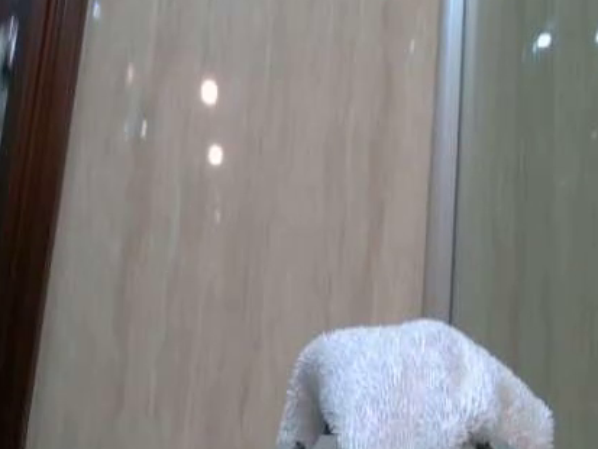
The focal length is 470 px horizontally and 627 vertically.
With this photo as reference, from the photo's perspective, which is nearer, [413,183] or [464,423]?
[464,423]

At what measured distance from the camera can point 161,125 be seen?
2.178 ft

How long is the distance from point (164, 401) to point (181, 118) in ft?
0.939

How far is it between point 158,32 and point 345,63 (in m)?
0.266

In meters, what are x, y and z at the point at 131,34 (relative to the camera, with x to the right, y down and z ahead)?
(-0.223, -0.191, 0.677)

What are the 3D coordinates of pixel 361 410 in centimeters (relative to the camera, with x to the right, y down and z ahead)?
(2.2, 5.0, 16.1)

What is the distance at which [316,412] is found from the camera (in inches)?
7.17

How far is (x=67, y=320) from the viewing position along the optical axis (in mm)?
607

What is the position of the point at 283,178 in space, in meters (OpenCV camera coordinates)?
(-0.020, -0.049, 0.680)

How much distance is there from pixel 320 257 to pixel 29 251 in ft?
1.178

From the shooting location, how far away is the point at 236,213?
661 mm

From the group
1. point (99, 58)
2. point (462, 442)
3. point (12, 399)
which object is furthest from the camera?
point (99, 58)

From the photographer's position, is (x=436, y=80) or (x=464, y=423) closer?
(x=464, y=423)

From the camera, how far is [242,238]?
65.7cm

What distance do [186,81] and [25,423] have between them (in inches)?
14.89

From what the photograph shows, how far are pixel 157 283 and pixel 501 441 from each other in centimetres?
54.2

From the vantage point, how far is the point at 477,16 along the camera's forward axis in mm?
748

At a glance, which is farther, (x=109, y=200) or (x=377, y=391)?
(x=109, y=200)

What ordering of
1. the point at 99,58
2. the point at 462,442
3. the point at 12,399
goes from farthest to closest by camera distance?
1. the point at 99,58
2. the point at 12,399
3. the point at 462,442

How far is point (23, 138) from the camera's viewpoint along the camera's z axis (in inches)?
24.38

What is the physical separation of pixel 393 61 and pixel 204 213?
342mm

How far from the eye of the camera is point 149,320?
0.621 meters

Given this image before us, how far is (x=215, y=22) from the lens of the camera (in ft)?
2.297
